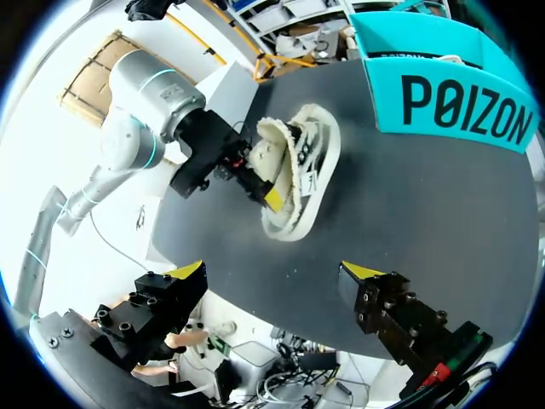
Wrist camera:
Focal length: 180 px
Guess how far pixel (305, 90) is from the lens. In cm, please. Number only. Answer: 41.8
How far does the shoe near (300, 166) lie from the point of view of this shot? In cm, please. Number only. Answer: 25.8
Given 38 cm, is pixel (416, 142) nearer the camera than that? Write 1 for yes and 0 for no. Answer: 1
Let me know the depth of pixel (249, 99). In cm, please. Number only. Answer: 52.7
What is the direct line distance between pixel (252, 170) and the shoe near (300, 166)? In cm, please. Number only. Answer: 6.9
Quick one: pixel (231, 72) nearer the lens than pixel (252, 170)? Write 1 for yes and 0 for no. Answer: 0
